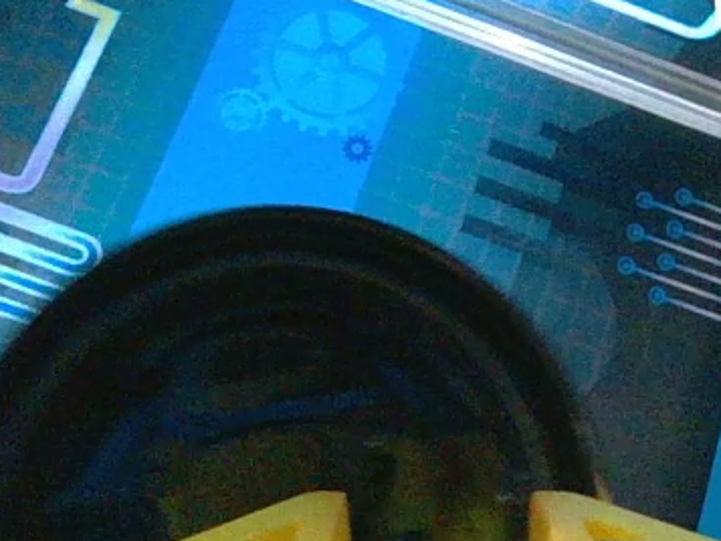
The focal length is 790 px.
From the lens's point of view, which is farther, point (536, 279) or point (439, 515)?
point (536, 279)

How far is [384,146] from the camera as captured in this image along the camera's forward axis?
0.80 meters

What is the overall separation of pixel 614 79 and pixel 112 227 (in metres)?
0.52

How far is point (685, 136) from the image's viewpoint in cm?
81.2

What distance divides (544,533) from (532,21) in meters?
0.78

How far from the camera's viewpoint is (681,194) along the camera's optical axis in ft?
2.62

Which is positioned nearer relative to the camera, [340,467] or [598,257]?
[340,467]

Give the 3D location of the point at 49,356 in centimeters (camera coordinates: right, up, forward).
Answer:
(-4.1, -1.1, 11.0)

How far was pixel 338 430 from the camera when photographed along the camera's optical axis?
118 millimetres

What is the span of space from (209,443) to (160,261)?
0.03 m

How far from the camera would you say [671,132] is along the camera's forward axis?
0.81 meters

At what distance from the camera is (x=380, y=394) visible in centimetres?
11.8

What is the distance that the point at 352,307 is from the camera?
11.5 cm

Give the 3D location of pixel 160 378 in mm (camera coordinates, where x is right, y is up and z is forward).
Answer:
(-28, -15, 117)

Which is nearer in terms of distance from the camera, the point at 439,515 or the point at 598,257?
the point at 439,515

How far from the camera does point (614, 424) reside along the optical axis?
2.474ft

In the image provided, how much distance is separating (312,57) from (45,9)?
26.7 centimetres

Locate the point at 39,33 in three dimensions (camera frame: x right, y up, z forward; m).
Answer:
(-0.315, 0.235, 0.796)

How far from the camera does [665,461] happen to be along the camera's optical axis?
75.0cm

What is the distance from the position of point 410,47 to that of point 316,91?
0.365ft

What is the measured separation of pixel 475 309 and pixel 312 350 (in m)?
0.03
